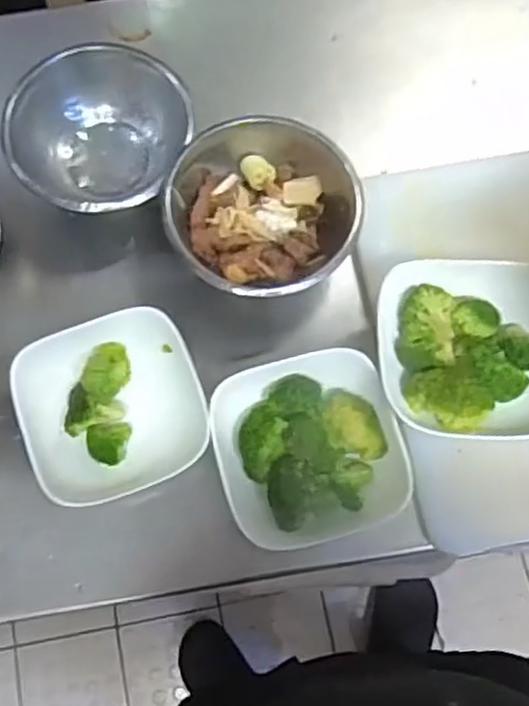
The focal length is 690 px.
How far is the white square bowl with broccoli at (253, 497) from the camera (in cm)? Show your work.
Endpoints: (282, 359), (335, 540)
Physical span ≈ 15.7 cm
Span in pixels = √((335 - 282)² + (540 - 359)²) = 189 px
Distance from the camera = focal length · physical span / span in pixels = 690 · 15.7 / 189 = 57.3 cm
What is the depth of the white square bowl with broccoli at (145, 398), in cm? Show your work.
Endpoints: (23, 442), (199, 380)
Physical span ≈ 15.8 cm
Span in pixels = √((199 - 23)² + (442 - 380)²) = 187 px
Distance from the camera = focal length · physical span / span in pixels = 690 · 15.8 / 187 = 58.3 cm
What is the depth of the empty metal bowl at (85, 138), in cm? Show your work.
Endpoints: (0, 129), (194, 127)
Physical span ≈ 18.0 cm
Span in pixels = √((194 - 0)² + (129 - 127)²) = 194 px
Distance from the camera = focal length · physical span / span in pixels = 690 · 18.0 / 194 = 64.0 cm
